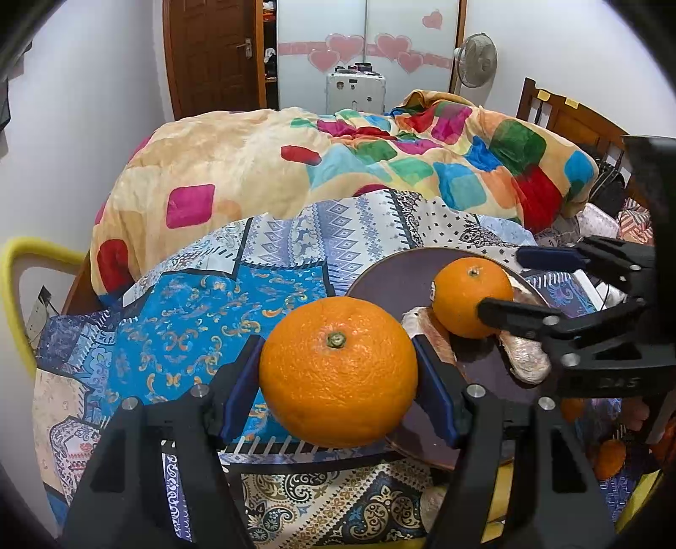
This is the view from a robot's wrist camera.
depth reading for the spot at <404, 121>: 0.84m.
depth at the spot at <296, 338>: 0.09m.
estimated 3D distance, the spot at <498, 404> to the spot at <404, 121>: 1.01m.
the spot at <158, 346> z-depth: 0.17m.
